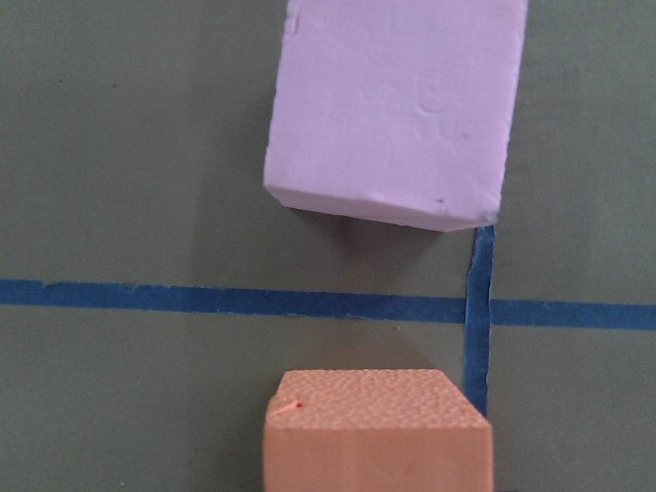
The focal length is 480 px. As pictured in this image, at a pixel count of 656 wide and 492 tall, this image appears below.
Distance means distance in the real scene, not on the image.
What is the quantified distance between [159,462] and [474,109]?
0.176m

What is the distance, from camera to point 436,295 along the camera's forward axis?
0.193 meters

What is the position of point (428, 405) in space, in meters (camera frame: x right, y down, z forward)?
(0.030, 0.047, 0.143)

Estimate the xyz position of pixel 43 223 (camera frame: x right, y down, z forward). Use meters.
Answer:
(-0.117, -0.010, 0.196)

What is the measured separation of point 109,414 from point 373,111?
16.0 centimetres

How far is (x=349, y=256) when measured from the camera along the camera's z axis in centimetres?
19.4

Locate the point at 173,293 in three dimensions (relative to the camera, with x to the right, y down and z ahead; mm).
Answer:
(-63, 18, 193)

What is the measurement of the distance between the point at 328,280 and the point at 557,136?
11.1 centimetres

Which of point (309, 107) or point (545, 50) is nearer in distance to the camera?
point (309, 107)

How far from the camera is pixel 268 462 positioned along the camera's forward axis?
12.5 centimetres

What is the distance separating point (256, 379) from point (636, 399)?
154 millimetres

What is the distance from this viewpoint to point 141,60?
7.74 inches

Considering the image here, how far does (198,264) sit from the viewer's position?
194 mm

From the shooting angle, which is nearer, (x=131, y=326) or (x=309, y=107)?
(x=309, y=107)

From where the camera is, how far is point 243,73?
19.6 cm

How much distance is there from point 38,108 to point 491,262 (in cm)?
19.7

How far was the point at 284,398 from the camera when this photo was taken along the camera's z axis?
15.3 centimetres

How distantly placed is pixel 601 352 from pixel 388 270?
0.092 metres

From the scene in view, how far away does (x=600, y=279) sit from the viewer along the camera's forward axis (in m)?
0.194

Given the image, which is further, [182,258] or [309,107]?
[182,258]

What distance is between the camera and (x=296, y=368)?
19.3 cm
